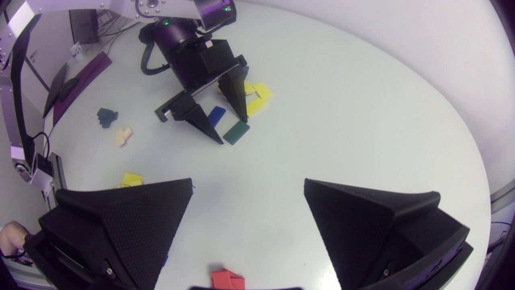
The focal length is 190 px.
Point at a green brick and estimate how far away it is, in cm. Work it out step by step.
Position in the image: (235, 132)
Edge pixels: (227, 141), (245, 123)
Apparent size = √((245 - 227)² + (141 - 123)²) = 25 px
Physical size ≈ 4.2 cm
Depth = focal length × physical size / apparent size = 190 × 4.2 / 25 = 31.9 cm
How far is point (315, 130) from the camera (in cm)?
29.4
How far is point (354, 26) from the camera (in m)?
0.46
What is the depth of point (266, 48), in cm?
42.3
